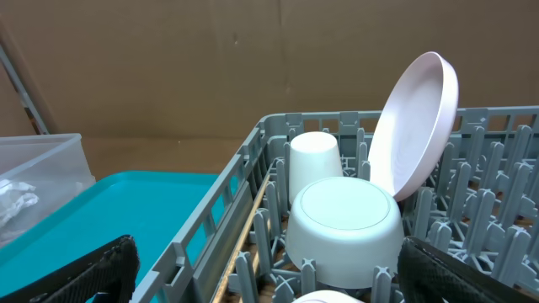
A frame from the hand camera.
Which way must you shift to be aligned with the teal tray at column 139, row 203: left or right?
left
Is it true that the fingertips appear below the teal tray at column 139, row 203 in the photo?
yes
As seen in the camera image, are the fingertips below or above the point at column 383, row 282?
above
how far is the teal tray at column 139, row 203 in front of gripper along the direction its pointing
approx. 31.3 cm
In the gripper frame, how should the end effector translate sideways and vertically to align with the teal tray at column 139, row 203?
left 22.1 cm, then down 20.5 cm
